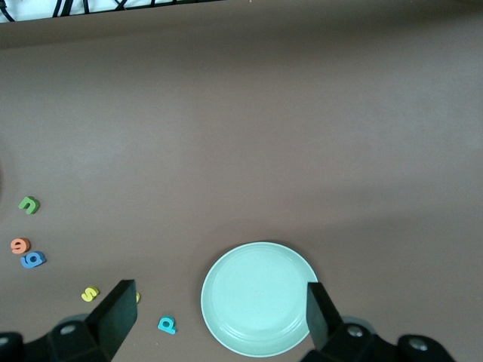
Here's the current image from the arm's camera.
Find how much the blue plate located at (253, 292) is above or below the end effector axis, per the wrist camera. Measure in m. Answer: Down: 0.167 metres.
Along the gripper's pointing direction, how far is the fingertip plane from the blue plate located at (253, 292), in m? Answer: 0.318 metres.
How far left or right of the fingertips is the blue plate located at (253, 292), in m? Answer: Right: 0.032 metres.
